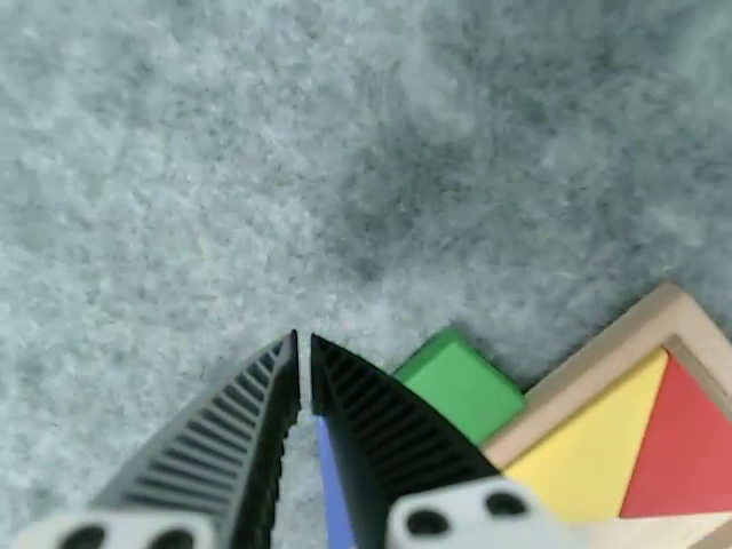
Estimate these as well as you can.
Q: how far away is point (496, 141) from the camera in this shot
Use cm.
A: 12.9 centimeters
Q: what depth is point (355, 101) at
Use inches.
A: 4.9 inches
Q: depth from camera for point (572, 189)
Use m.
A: 0.136 meters
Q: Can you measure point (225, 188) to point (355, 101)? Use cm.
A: 3.9 centimeters
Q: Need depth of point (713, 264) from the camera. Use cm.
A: 14.9 centimeters
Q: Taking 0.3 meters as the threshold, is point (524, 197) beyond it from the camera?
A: nope
